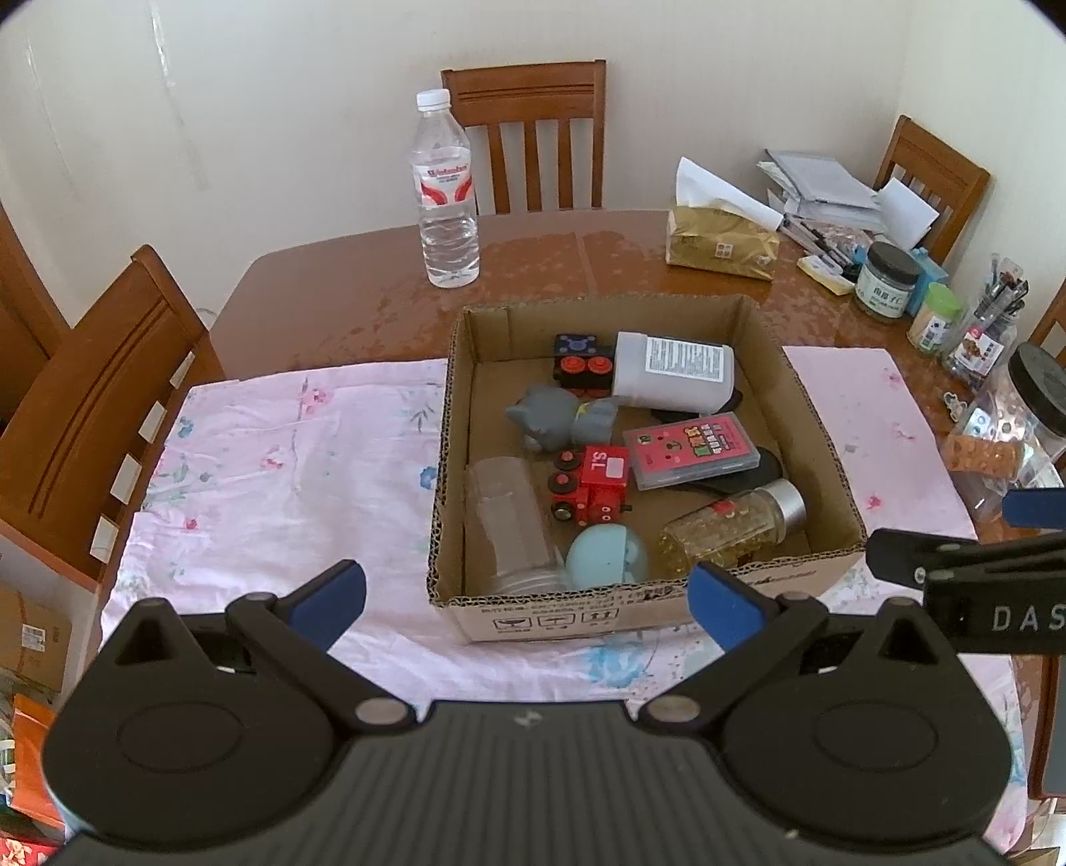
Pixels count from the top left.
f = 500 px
Determine the physical width of the red toy train at (586, 488).
(1) 10 cm
(2) 20 cm
(3) 5 cm
3
Next: the white bottle at (442, 145) or the red toy train at (586, 488), which is closer to the camera?
(1) the red toy train
(2) the white bottle
1
From where this photo was taken, how far away is the cardboard box at (501, 347)?
(1) 41 cm
(2) 15 cm
(3) 25 cm
1
